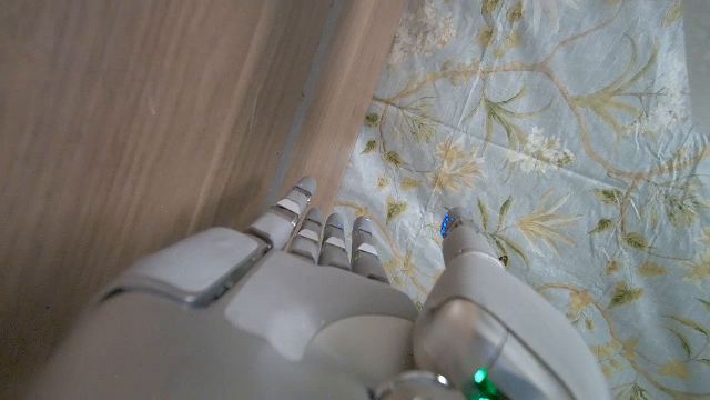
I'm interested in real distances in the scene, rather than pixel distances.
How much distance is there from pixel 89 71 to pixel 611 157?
0.606 m

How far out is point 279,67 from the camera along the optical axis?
18.8cm

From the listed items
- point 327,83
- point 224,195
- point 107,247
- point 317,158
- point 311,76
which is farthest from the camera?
point 317,158

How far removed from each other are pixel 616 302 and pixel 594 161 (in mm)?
243

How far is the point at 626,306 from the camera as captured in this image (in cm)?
44.4

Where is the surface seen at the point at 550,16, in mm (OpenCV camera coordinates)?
(312, -290, 403)

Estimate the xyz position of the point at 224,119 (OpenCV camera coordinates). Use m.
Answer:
(-0.086, -0.052, 0.156)

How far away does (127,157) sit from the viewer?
0.365ft

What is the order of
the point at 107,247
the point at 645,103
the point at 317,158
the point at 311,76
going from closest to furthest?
1. the point at 107,247
2. the point at 311,76
3. the point at 317,158
4. the point at 645,103

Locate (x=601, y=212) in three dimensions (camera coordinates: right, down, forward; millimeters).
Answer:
(417, 7, 425)

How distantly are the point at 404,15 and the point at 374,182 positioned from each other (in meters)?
0.300

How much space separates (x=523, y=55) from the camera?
1.374ft

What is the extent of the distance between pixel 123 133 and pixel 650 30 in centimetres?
64.1

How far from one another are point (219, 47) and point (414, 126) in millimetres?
388

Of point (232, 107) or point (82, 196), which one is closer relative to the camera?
point (82, 196)

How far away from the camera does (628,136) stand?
1.308ft

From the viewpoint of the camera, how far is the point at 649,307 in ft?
1.428

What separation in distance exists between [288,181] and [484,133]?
362mm

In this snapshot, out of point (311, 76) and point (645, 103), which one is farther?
point (645, 103)

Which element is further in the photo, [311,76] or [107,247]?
[311,76]

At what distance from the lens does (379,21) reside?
0.370 metres

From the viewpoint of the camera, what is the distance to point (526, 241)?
45.9 cm

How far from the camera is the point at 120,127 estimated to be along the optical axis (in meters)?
0.104
